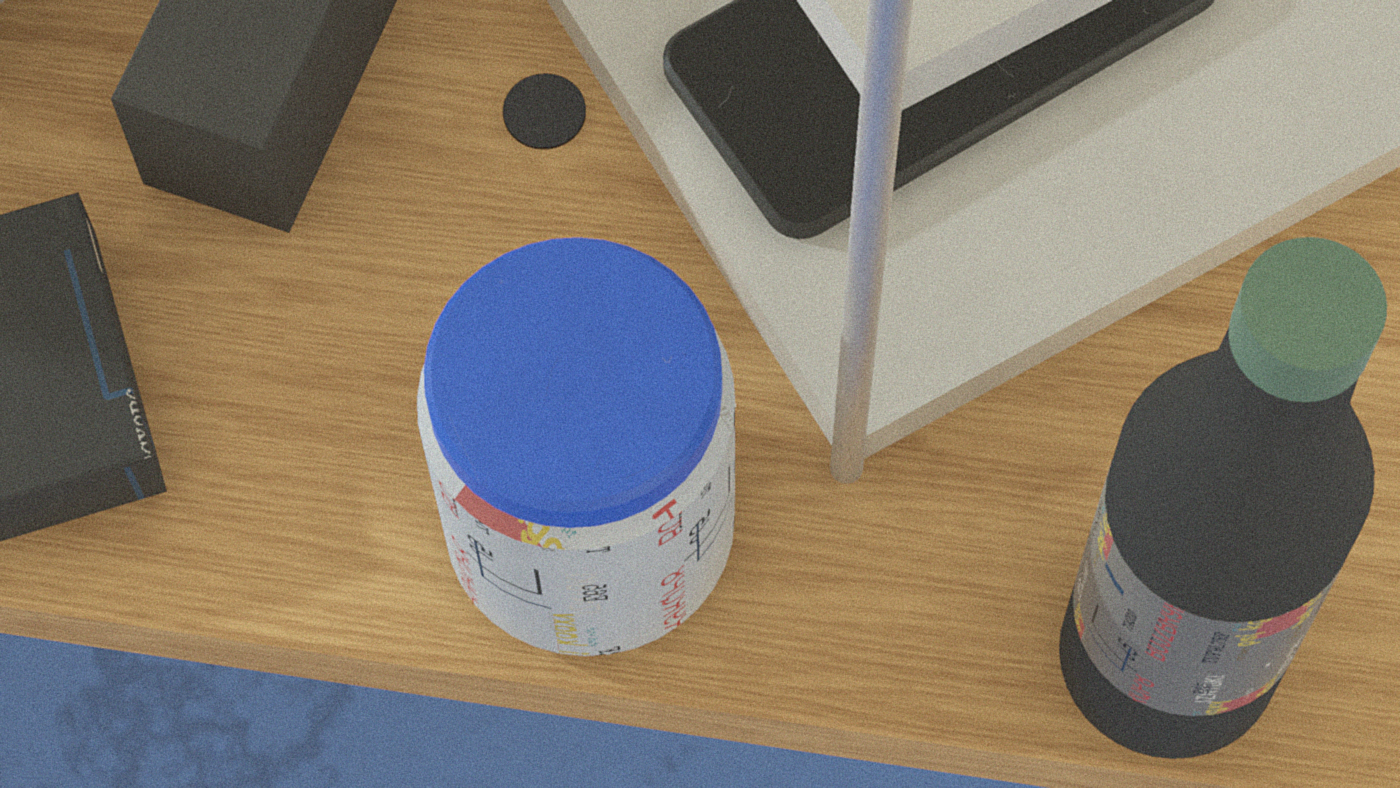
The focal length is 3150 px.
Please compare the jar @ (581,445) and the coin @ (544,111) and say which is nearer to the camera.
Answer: The jar, by the look of it.
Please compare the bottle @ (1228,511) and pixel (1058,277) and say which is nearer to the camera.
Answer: The bottle @ (1228,511), by the look of it.
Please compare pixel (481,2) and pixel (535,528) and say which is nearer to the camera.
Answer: Pixel (535,528), by the look of it.
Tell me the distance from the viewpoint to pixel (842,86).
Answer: I'd estimate 899 mm.
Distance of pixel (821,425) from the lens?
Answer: 883 mm, roughly.
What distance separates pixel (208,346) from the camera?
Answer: About 897 mm from the camera.
